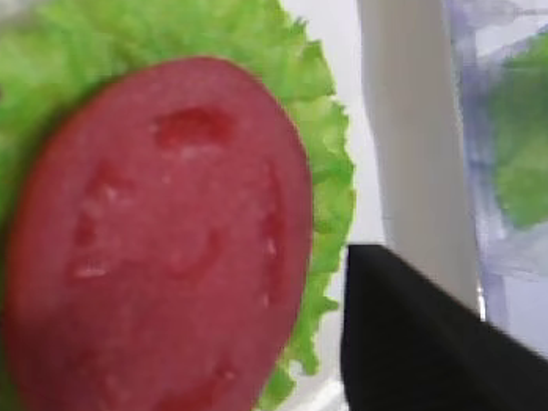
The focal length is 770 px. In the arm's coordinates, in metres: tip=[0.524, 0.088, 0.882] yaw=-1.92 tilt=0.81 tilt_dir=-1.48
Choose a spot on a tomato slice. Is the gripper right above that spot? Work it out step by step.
Tomato slice: at (159, 240)
Spot straight below the gripper: (78, 273)
Gap right in the picture ≈ 0.019 m
Gap up in the picture ≈ 0.003 m
Picture right, in the arm's axes = (cos(yaw), sin(yaw)) = (cos(-1.92), sin(-1.92)) = (-0.342, -0.940)
Picture up, in the arm's axes = (-sin(yaw), cos(yaw)) = (0.940, -0.342)
Move = gap right × picture right + gap up × picture up = 0.019 × (-0.342, -0.940) + 0.003 × (0.940, -0.342) = (-0.004, -0.019) m
Target = tip + move = (0.524, 0.088) + (-0.004, -0.019) = (0.520, 0.069) m
Length of the move = √((-0.004)² + (-0.019)²) = 0.019 m
Lined up (within 0.02 m)? 0.019 < 0.02, so yes
